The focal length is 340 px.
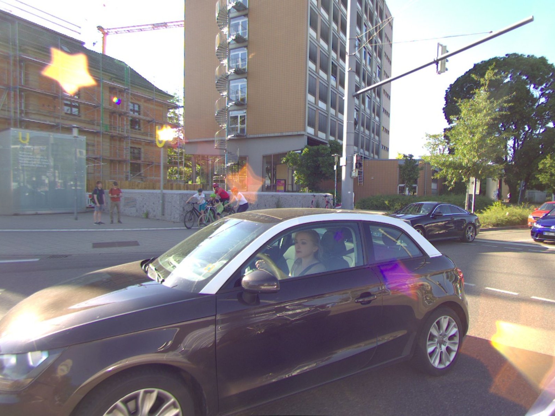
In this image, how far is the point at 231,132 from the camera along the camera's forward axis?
1562 inches

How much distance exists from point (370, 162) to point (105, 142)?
86.6 feet

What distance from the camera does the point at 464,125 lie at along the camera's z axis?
670 inches

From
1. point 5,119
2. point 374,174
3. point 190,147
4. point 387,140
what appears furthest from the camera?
point 387,140

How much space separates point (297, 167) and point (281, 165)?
8792 millimetres

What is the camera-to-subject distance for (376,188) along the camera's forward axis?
125 feet

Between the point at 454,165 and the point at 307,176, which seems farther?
the point at 307,176

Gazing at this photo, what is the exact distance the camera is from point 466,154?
1774 centimetres

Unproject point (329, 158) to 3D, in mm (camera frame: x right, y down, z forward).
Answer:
(5185, -4796, 34334)

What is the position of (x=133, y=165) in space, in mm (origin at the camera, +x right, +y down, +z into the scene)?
(-13760, -3921, 33508)

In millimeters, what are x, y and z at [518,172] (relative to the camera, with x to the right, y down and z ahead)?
(29904, -4204, 41440)

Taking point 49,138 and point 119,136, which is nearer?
point 49,138

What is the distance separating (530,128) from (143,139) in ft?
163

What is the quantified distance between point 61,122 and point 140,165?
8.83 metres

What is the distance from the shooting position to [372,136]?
61.8 metres

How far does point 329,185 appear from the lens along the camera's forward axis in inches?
1578

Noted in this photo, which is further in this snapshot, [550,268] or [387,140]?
[387,140]

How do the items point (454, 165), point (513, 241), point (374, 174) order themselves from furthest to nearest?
point (374, 174) → point (454, 165) → point (513, 241)

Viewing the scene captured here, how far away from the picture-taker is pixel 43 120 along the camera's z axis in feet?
81.3

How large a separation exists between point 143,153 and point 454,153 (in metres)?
27.9

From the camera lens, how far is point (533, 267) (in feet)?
24.2

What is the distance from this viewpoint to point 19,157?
17638 mm

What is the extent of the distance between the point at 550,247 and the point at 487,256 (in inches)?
136
